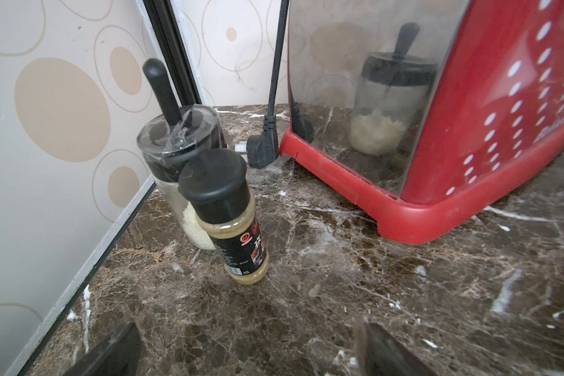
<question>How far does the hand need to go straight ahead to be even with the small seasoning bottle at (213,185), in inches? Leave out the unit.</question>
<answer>2.2</answer>
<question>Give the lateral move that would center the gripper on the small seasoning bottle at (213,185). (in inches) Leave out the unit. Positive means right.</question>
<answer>-0.8</answer>
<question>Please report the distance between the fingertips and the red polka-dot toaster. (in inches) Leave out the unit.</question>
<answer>5.8</answer>
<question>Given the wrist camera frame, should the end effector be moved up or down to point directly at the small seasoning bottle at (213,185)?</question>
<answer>up</answer>
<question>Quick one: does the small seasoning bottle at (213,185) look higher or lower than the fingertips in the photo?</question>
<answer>higher</answer>
